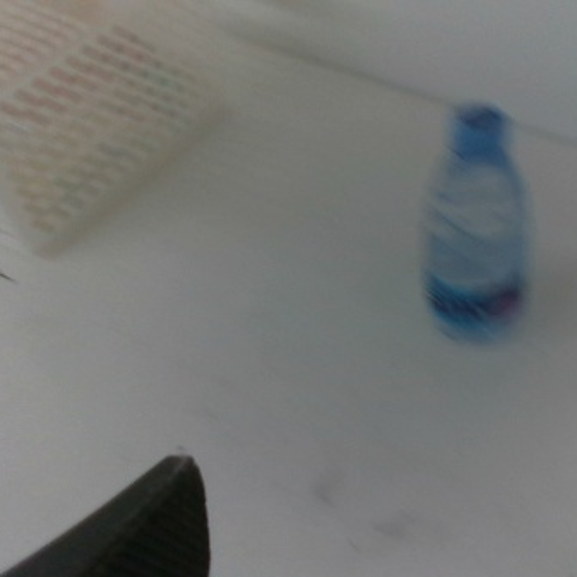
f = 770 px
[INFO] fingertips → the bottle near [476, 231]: 34.0 cm
